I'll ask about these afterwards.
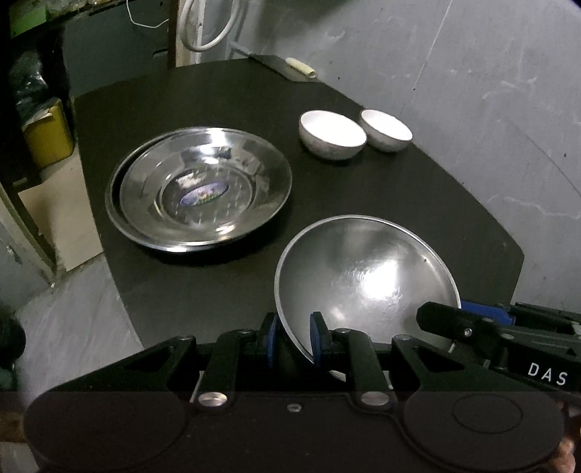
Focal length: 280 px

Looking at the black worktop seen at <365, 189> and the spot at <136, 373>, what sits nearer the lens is the spot at <136, 373>.
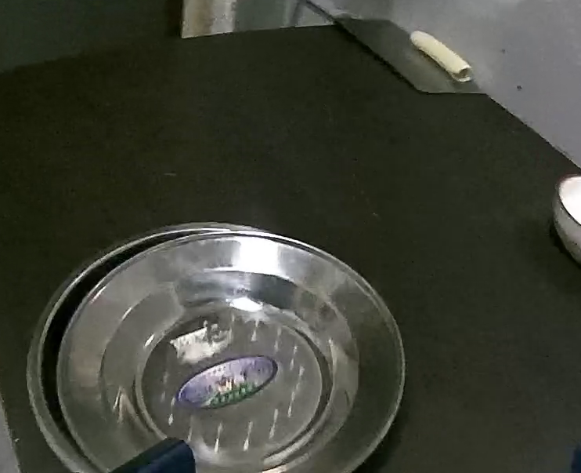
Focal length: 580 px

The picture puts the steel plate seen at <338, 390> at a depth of 26.5 centimetres.
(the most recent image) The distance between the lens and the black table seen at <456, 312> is 33.6 centimetres.
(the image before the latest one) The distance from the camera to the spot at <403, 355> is 7.8 centimetres.
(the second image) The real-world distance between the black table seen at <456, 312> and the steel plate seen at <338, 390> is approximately 10.7 centimetres.
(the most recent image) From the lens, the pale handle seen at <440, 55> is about 59.3 centimetres away.
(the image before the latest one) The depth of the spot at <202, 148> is 27.6 centimetres.
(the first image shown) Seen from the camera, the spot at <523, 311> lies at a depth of 14.5 centimetres.
